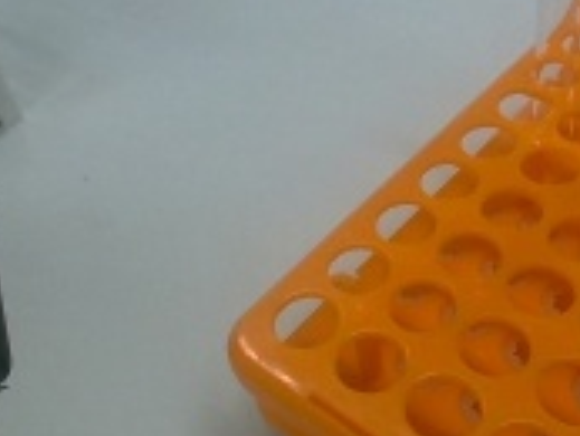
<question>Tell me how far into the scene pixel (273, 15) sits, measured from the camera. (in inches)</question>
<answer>around 16.5 in</answer>
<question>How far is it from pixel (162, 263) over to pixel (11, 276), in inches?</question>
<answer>around 2.5 in</answer>
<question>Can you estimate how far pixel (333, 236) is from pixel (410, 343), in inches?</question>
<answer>around 1.8 in</answer>
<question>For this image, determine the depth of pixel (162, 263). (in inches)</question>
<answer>around 11.5 in</answer>
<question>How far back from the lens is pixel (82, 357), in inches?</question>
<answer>around 10.4 in</answer>
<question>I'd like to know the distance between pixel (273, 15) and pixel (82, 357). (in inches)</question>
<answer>around 9.3 in</answer>
